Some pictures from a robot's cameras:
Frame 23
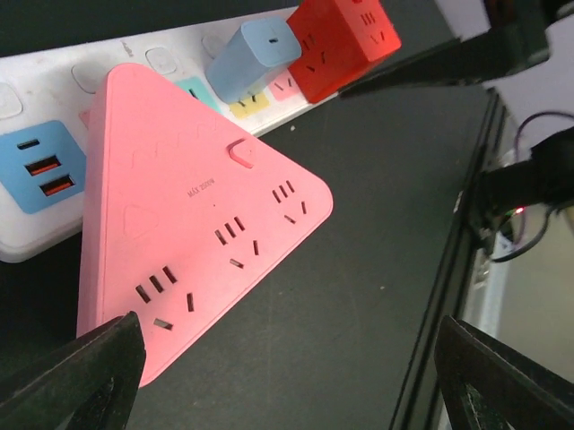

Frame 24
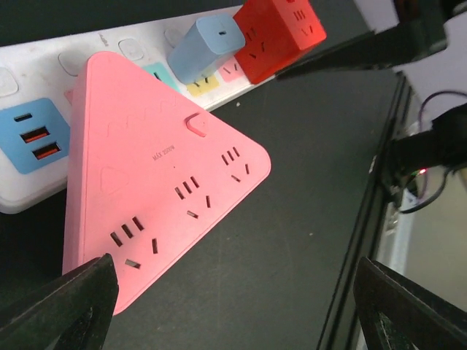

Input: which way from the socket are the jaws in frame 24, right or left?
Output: right
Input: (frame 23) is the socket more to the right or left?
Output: left
